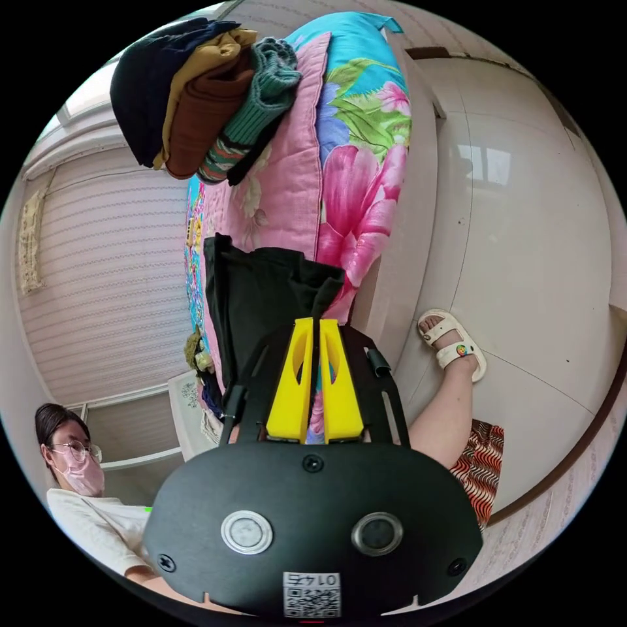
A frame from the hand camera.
* **camera range to the spot at <296, 173>:** 19 centimeters
* **the spot at <198, 403> rearward offset from the spot at <460, 341>:** 115 centimeters
* **extra depth of the spot at <255, 270> over the spot at <295, 264>:** 6 centimeters
